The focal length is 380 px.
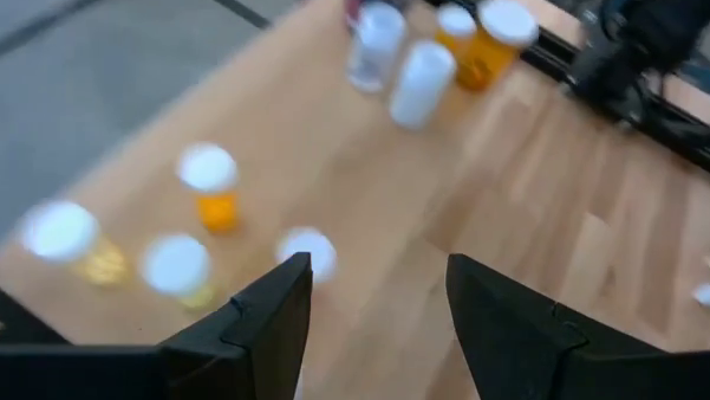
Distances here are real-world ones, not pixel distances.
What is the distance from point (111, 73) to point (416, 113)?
1.572 meters

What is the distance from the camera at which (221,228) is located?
0.795ft

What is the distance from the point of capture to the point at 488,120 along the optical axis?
545 millimetres

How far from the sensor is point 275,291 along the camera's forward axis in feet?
0.257

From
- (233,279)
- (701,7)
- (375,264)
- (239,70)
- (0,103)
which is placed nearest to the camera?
(233,279)

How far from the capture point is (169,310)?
0.217m

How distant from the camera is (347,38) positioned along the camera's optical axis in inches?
13.58

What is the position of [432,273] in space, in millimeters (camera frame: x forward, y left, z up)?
(421, -85, -81)

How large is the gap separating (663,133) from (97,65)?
5.760ft

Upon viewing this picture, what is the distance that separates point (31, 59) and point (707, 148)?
6.509 ft

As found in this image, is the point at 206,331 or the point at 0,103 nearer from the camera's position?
the point at 206,331

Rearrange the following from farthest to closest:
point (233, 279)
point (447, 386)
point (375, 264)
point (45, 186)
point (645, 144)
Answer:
point (45, 186) > point (645, 144) > point (447, 386) > point (375, 264) > point (233, 279)

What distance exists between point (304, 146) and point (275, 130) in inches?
0.96

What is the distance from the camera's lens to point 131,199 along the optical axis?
24.1 centimetres

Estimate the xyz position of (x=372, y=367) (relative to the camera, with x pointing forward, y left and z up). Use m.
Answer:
(0.364, -0.017, -0.160)

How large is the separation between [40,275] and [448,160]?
27.9 cm

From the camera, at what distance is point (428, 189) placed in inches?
11.43

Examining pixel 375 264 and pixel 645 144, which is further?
pixel 645 144

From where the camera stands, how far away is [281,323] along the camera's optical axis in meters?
0.072

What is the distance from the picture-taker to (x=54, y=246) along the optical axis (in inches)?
6.49

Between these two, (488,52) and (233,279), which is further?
(488,52)

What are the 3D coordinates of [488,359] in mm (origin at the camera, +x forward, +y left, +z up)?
(82, -29, -35)

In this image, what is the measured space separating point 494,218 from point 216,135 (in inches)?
13.39
